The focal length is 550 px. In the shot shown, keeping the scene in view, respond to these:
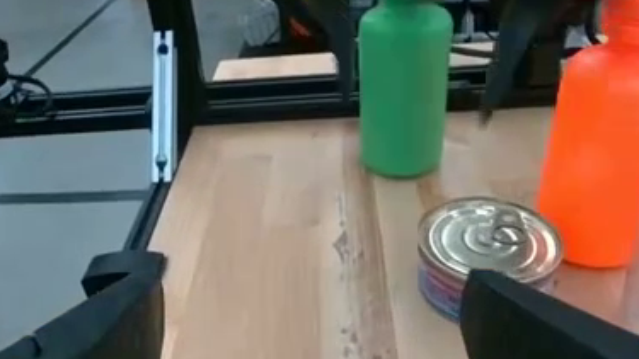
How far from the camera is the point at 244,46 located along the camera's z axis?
2791mm

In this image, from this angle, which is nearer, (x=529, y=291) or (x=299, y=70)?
(x=529, y=291)

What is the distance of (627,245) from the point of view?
15.28 inches

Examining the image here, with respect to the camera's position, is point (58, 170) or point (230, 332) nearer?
point (230, 332)

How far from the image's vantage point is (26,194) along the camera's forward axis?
6.364 ft

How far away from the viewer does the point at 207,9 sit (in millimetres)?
3391

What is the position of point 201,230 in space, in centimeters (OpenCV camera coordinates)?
(-9.8, 4.2, 44.4)

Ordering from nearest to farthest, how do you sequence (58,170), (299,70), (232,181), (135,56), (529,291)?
(529,291)
(232,181)
(299,70)
(58,170)
(135,56)

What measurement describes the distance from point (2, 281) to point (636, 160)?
1.699 m

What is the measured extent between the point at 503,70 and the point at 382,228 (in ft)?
0.586

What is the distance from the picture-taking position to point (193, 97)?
576mm

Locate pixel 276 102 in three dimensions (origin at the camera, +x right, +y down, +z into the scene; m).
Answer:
(-0.048, -0.082, 0.594)

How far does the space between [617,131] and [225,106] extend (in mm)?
376

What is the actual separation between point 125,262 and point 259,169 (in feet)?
0.538

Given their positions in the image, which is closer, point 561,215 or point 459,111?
point 561,215

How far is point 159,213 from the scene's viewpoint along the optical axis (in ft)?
1.533

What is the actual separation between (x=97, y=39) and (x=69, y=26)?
13.50 inches

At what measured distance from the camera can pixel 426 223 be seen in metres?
0.371

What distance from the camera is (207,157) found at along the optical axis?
1.770 ft

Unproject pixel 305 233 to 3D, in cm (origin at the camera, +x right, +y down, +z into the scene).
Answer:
(-1.2, 4.3, 43.5)

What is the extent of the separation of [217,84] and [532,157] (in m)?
0.345

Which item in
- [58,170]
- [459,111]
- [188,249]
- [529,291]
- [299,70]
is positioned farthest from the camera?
[58,170]

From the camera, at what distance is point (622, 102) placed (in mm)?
338
